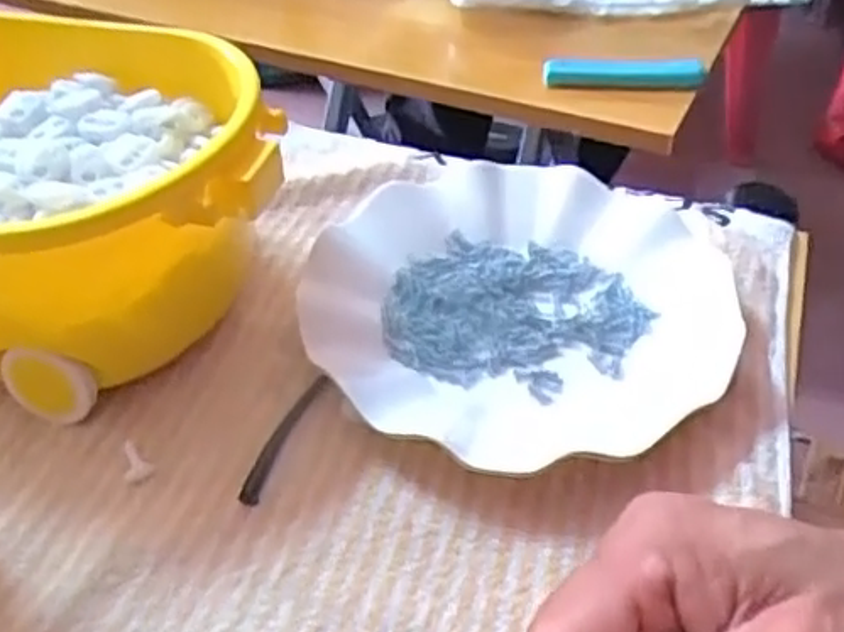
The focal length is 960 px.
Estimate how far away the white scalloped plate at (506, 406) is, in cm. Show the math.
Endpoints: (298, 317), (744, 317)
True size ~ 20.1 cm
Size in the image = 744 - 298 = 446 px
Distance = focal length * true size / size in the image = 960 * 20.1 / 446 = 43.3 cm
